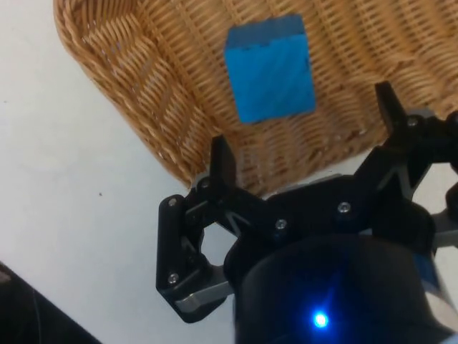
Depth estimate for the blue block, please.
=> 10.2 inches.
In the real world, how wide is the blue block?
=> 1.9 inches.
